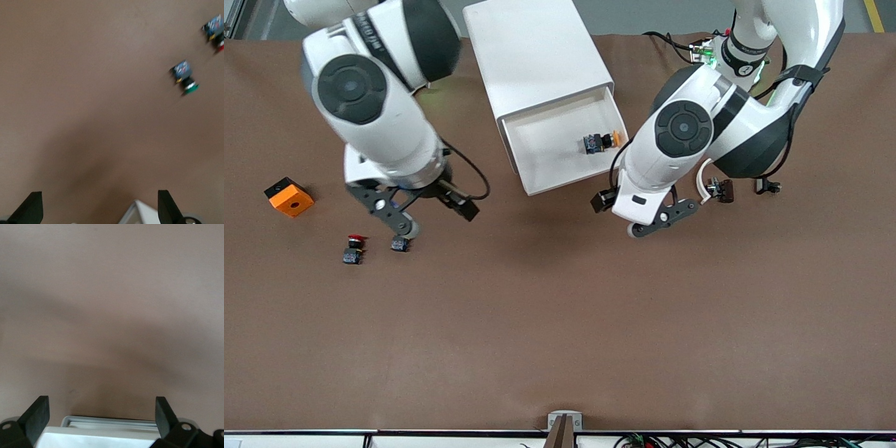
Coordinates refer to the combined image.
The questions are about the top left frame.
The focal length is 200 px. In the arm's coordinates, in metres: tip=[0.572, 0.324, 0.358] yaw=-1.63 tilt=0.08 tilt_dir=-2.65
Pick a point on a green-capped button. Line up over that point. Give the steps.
Green-capped button: pixel (184, 78)
Going straight down, the gripper lands at: (102, 120)
Gap right in the image: about 0.205 m
Gap up in the image: about 0.108 m
Image right, in the arm's axes = (cos(yaw), sin(yaw)) = (cos(-1.63), sin(-1.63)) = (-0.059, -0.998)
Image up, in the arm's axes = (-sin(yaw), cos(yaw)) = (0.998, -0.059)
Move = gap right * image right + gap up * image up = 0.205 * (-0.059, -0.998) + 0.108 * (0.998, -0.059) = (0.096, -0.211) m
Target = tip + move = (0.572, 0.324) + (0.096, -0.211) = (0.668, 0.113) m
Distance to move = sqrt(0.096^2 + (-0.211)^2) = 0.232 m
Lined up before the move (within 0.02 m)? 0.232 >= 0.02, so no
